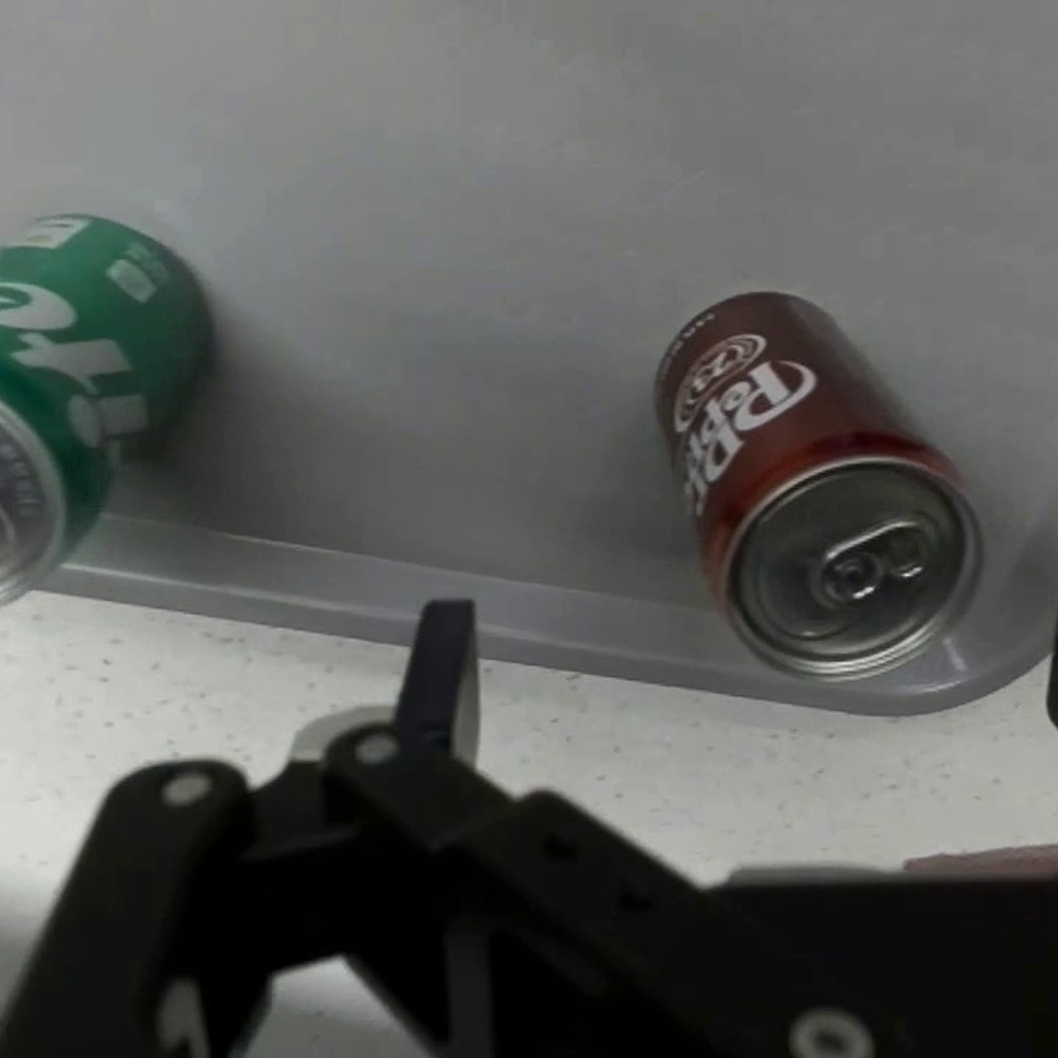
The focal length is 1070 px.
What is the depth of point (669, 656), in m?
0.341
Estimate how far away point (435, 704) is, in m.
0.125
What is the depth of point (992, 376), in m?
0.314
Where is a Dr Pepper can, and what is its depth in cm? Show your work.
Location: (817, 478)
Opposite edges: (697, 534), (919, 433)
Span in the image = √((919 - 697)² + (534 - 433)²) = 244 px
Physical span ≈ 5.0 cm
Depth = focal length · physical span / span in the image = 1070 · 5.0 / 244 = 21.9 cm
